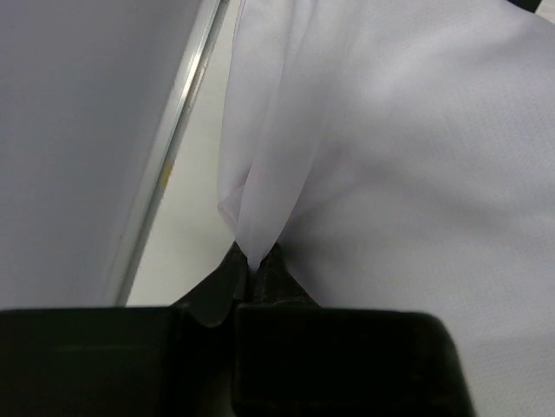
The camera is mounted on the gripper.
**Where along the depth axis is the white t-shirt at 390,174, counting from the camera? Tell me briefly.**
About 0.133 m from the camera.

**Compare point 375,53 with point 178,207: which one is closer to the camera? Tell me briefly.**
Point 375,53.

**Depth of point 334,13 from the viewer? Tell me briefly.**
Somewhere near 0.128 m.

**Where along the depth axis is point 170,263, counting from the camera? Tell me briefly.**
About 0.172 m.

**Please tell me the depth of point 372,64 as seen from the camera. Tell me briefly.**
Looks like 0.129 m.

